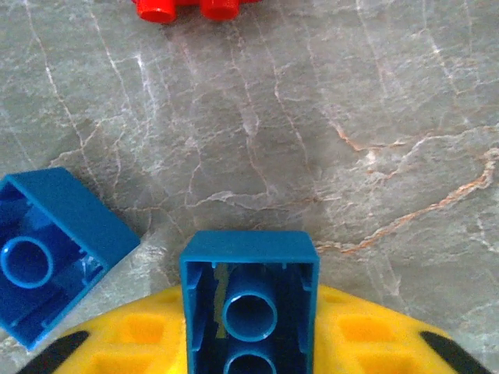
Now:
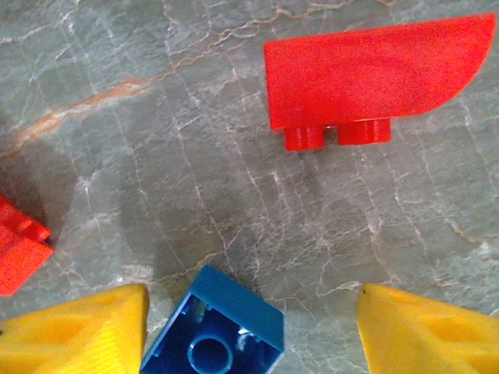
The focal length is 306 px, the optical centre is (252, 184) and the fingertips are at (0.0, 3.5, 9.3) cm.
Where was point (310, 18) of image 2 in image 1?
out of view
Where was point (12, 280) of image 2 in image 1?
out of view
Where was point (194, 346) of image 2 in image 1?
[9, 248]
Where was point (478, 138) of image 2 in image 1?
[369, 26]
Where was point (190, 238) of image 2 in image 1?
[42, 131]
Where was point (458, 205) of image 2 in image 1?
[345, 106]
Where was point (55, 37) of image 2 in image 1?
out of view
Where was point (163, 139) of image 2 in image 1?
[5, 4]
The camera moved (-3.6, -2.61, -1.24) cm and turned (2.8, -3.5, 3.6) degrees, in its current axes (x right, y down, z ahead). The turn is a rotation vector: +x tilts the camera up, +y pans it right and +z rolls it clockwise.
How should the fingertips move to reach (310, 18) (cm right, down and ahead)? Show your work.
In image 1: out of view, so can't triangulate
Depth by eye ≈ 9.4 cm
Right of the camera = (x - centre x) * depth / focal length = (310 - 252) * 9.4 / 306 = 1.8 cm
Down from the camera = (y - centre y) * depth / focal length = (18 - 184) * 9.4 / 306 = -5.1 cm
Offset = (right, down, depth) - fingertips = (1.8, -5.1, 9.4) - (0.0, 3.5, 9.3) = (1.8, -8.6, 0.1) cm
Between the fingers? no
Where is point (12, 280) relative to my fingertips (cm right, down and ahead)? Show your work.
In image 1: out of view, so can't triangulate
Depth by eye ≈ 9.9 cm
Right of the camera ≈ -7.9 cm
Down from the camera ≈ 3.1 cm
Offset = (right, down, depth) - fingertips = (-7.9, 3.1, 9.9) - (0.0, 3.5, 9.3) = (-7.9, -0.4, 0.6) cm
Between the fingers? no
